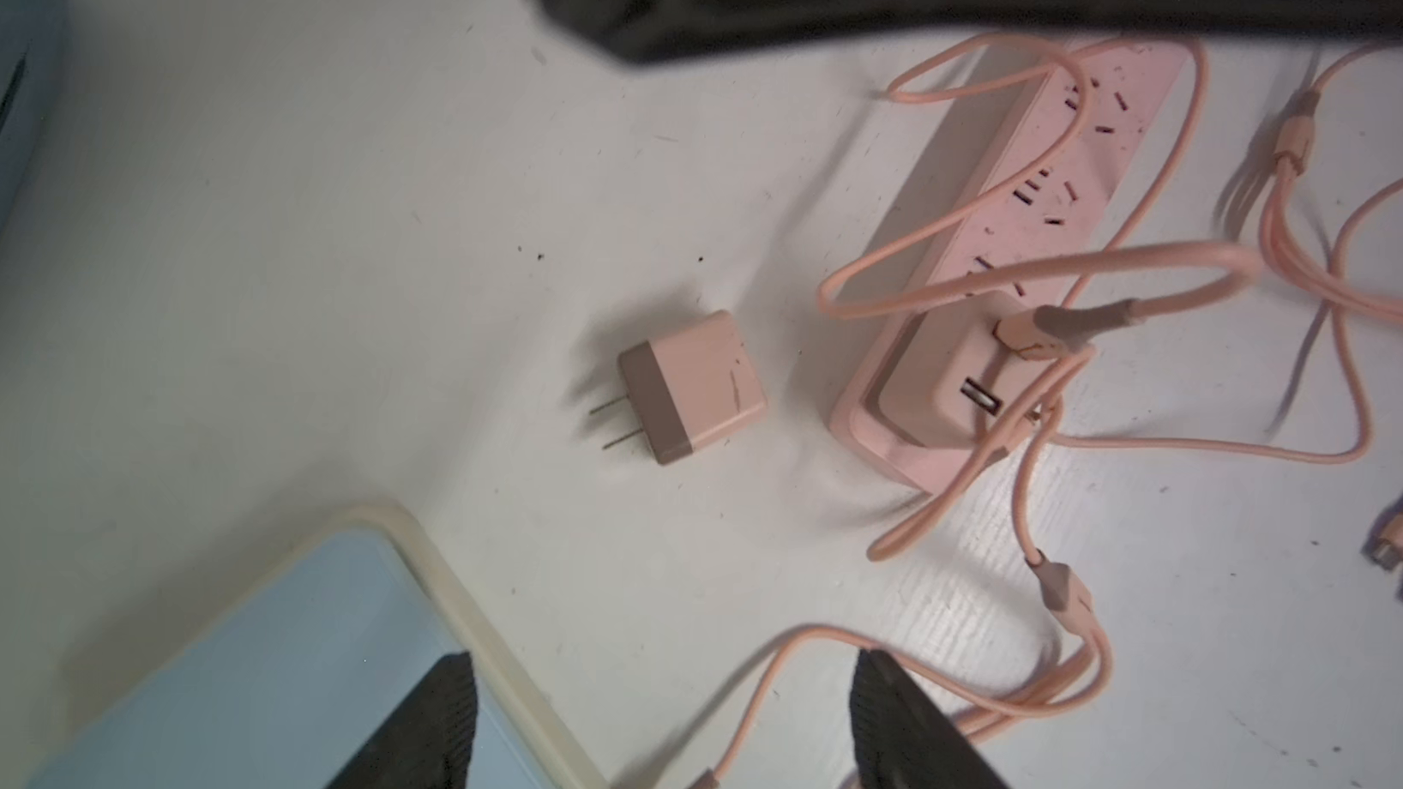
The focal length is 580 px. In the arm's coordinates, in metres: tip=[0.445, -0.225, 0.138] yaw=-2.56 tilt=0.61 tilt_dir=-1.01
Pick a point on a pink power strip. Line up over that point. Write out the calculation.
Pink power strip: pixel (1041, 223)
Where the gripper would land: (663, 543)
Offset right in the image ~ 0.142 m
Offset up in the image ~ 0.112 m
Image right, in the arm's axes = (cos(yaw), sin(yaw)) = (cos(-2.56), sin(-2.56)) = (-0.836, -0.549)
Image up, in the arm's axes = (-sin(yaw), cos(yaw)) = (0.549, -0.836)
Move = offset right * image right + offset up * image up = 0.142 * (-0.836, -0.549) + 0.112 * (0.549, -0.836) = (-0.057, -0.172) m
New position = tip + move = (0.445, -0.225) + (-0.057, -0.172) = (0.388, -0.397) m
Distance to move = sqrt((-0.057)**2 + (-0.172)**2) = 0.181 m
Lined up to begin with (within 0.02 m)? 0.181 >= 0.02, so no
